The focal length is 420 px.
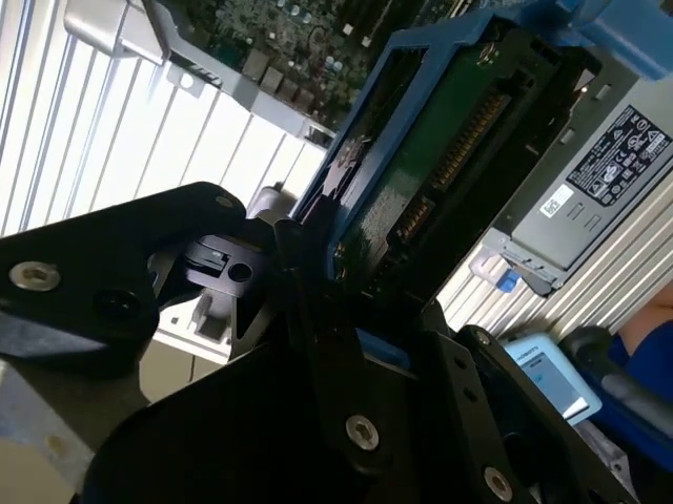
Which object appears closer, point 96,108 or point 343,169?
point 343,169

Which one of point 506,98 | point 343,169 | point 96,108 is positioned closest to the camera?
point 506,98

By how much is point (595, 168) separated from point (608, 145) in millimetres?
18

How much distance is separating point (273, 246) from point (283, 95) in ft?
1.064

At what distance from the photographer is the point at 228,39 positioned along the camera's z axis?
38.6 cm

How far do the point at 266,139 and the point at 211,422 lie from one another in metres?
0.424

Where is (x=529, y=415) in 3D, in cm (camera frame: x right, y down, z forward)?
(4.5, 3.8, 9.7)

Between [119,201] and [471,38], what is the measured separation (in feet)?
1.545

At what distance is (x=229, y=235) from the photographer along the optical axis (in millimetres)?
104

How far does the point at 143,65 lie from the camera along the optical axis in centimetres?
41.2

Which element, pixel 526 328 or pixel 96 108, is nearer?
pixel 96 108

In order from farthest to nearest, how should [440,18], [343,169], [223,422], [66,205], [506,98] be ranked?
[66,205] > [440,18] > [343,169] > [506,98] > [223,422]

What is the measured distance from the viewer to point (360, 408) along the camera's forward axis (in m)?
0.067

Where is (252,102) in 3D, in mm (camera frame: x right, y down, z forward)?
(-56, -102, 274)

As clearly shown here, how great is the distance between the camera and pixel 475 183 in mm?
96

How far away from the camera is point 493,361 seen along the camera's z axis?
11.0 centimetres

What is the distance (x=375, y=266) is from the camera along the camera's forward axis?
104 millimetres

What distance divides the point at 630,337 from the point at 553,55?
0.849 meters

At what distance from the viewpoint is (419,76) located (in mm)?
121

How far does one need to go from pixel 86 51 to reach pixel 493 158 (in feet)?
1.494

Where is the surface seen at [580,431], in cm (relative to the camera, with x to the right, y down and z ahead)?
(54.5, 39.3, 91.9)

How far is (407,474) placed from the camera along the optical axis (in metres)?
0.070
